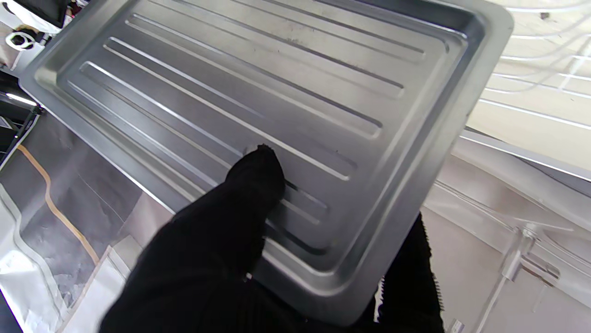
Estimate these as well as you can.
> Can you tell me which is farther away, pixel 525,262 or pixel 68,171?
pixel 68,171
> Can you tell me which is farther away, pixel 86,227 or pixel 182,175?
pixel 86,227
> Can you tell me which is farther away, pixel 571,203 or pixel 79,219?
pixel 79,219
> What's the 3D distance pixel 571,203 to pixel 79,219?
117.4 centimetres
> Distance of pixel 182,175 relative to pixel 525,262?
55.7 centimetres
